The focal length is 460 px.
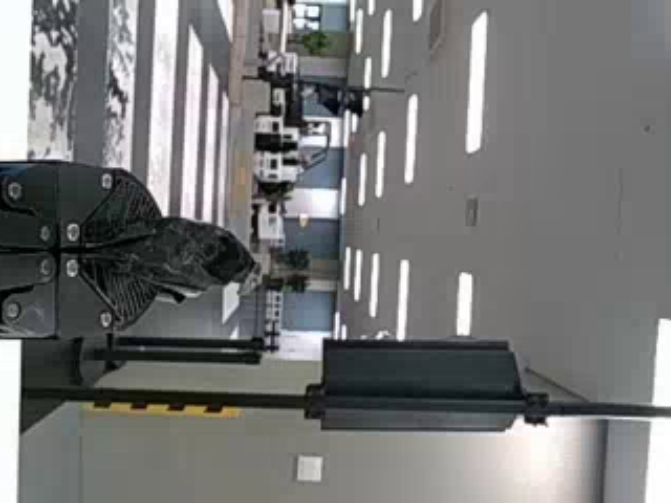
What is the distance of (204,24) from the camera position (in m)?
4.43

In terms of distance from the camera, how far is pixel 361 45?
32.696 feet

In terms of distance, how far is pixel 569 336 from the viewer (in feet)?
8.80

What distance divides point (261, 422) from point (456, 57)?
4.08 metres

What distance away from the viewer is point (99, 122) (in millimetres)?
2164

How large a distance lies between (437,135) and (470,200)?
4.304ft

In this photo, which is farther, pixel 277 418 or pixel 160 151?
pixel 160 151

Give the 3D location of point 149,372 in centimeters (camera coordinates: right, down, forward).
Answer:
(-97.3, 63.3, 231.4)

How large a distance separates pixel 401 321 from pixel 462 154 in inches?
105.81

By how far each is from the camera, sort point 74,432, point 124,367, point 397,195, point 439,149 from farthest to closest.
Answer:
point 397,195 → point 439,149 → point 124,367 → point 74,432

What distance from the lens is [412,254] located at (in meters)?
6.01

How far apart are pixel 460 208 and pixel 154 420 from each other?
3.29 meters

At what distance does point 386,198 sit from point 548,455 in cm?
557.8

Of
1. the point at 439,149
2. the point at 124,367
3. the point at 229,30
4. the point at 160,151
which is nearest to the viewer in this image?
the point at 124,367

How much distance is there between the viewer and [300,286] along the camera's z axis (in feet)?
32.90

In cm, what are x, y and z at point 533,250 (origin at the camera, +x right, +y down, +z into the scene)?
(130.9, -0.7, 309.9)

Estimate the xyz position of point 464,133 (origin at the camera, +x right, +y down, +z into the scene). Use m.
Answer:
(1.215, -1.126, 4.384)

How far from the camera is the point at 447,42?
4.94 m

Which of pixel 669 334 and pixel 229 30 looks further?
pixel 229 30

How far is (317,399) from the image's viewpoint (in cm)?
151.2

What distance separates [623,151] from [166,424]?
259.9 cm

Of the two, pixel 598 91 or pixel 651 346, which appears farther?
pixel 598 91

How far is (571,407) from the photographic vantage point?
1.58m
